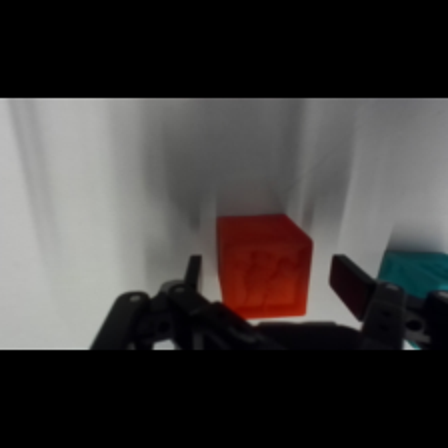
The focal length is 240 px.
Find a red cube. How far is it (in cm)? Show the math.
Pixel: (263, 263)
Endpoints: (218, 269), (308, 264)
Size in the image = √((308 − 218)² + (269 − 264)²) = 90 px
True size ≈ 5.5 cm
Depth = focal length × true size ÷ size in the image = 240 × 5.5 ÷ 90 = 14.7 cm
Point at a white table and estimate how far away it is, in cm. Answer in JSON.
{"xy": [81, 221], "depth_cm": 18.0}
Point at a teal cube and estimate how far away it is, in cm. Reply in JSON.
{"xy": [419, 269], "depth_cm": 17.8}
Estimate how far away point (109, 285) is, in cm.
19.7
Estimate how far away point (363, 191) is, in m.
0.188
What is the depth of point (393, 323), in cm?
8.0
